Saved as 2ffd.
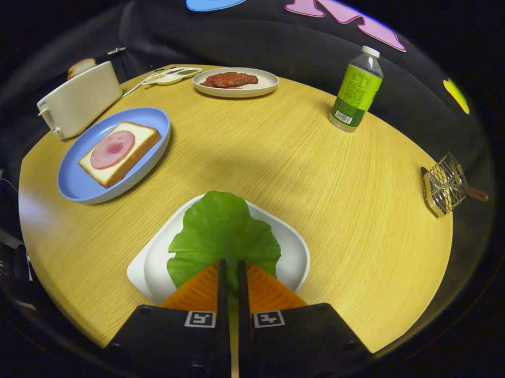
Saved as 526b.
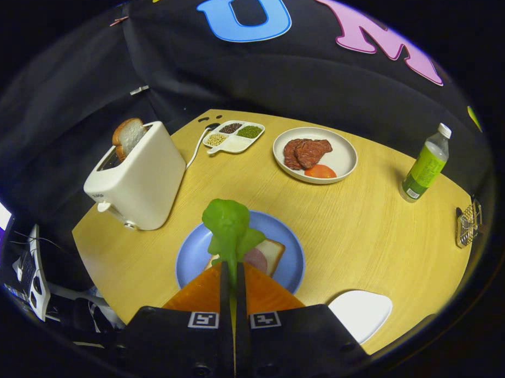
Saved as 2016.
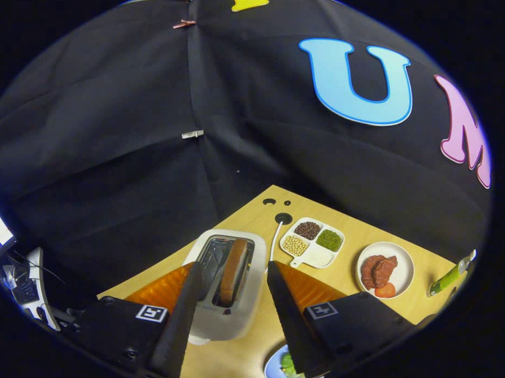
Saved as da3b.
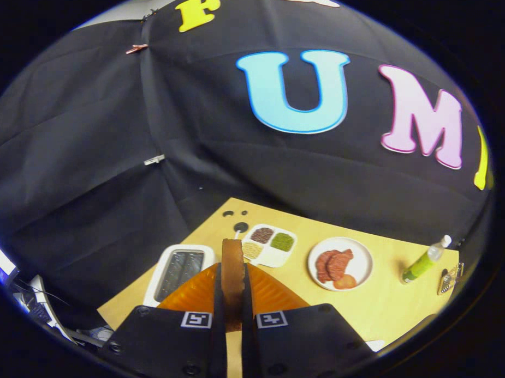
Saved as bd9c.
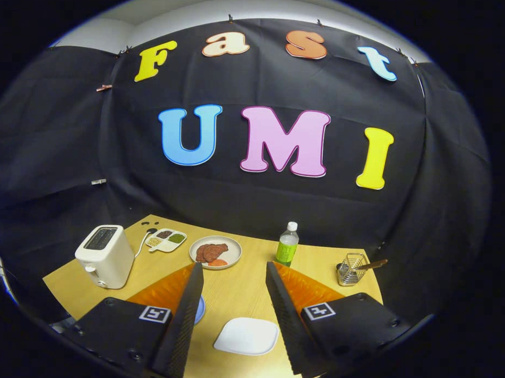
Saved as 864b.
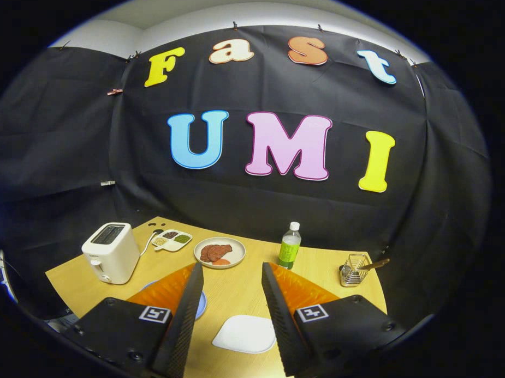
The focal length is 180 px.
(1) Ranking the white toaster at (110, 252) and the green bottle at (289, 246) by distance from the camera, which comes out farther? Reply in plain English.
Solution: Of the white toaster at (110, 252) and the green bottle at (289, 246), the camera is farther from the green bottle.
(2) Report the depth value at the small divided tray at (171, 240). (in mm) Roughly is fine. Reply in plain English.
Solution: The camera sees the small divided tray at (171, 240) at a depth of 703 mm.
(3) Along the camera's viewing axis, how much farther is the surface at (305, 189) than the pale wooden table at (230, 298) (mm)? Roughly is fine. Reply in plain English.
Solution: Subtracting the depth of the pale wooden table at (230, 298) from that of the surface at (305, 189) gives 318 mm.
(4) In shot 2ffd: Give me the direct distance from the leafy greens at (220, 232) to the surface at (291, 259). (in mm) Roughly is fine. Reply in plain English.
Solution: The Euclidean distance from the leafy greens at (220, 232) to the surface at (291, 259) measures 72 mm.
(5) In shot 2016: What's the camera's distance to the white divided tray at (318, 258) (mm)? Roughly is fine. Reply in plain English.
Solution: The white divided tray at (318, 258) has a depth from the camera of 401 mm.
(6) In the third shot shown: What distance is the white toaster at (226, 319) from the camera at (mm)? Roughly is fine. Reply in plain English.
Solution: Relative to the camera, the white toaster at (226, 319) sits at a depth of 163 mm.
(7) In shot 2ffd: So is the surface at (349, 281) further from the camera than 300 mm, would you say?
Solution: nope
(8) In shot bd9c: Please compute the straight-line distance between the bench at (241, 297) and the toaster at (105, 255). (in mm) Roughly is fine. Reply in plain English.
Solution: The bench at (241, 297) and the toaster at (105, 255) sit about 418 mm from each other.
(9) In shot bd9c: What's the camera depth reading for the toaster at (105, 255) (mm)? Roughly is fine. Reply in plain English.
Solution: Looking through the camera, the toaster at (105, 255) is about 331 mm away.
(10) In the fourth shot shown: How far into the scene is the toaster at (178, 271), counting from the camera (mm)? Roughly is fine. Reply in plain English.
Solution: Measured from the camera, the toaster at (178, 271) is 296 mm away.
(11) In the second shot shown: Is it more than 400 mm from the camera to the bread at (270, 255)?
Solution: nope
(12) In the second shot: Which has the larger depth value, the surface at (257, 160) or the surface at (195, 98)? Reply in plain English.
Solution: Between the surface at (257, 160) and the surface at (195, 98), the greater distance from the camera belongs to the surface at (195, 98).
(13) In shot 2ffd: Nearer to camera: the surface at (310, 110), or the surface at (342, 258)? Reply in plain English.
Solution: Looking at the surface at (310, 110) and the surface at (342, 258), what sits nearer the lens is the surface at (342, 258).
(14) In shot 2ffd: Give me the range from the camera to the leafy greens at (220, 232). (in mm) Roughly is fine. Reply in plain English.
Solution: Measured from the camera, the leafy greens at (220, 232) are 151 mm away.
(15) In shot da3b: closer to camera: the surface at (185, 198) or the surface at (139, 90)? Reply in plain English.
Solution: For the surface at (185, 198) versus the surface at (139, 90), closer to the camera is the surface at (139, 90).
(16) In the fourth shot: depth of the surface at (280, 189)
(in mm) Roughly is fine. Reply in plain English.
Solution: In camera coordinates, the surface at (280, 189) has a depth of 692 mm.
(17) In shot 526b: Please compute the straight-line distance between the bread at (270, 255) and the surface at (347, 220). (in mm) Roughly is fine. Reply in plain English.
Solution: The distance from the bread at (270, 255) to the surface at (347, 220) is 168 mm.
